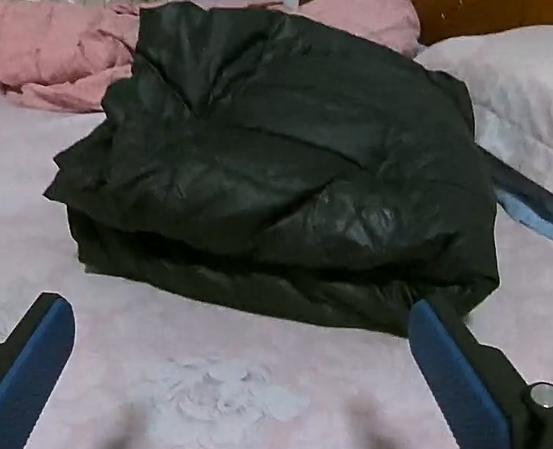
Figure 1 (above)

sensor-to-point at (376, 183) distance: 9.6 inches
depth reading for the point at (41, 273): 11.8 inches
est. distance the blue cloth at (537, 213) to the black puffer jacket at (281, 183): 10.7 inches
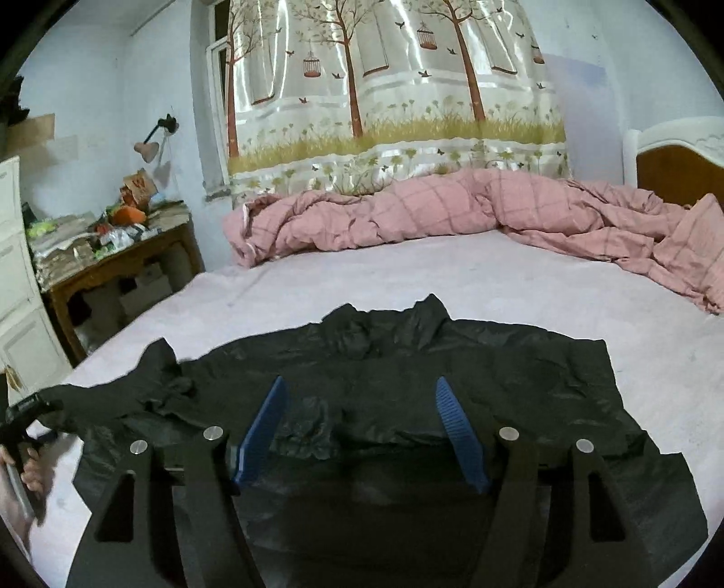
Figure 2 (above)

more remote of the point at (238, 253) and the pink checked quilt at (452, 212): the point at (238, 253)
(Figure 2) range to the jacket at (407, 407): 9.6 inches
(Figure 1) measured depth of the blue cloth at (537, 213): 14.8 inches
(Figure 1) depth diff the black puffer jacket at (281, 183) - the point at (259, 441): 1.9 inches
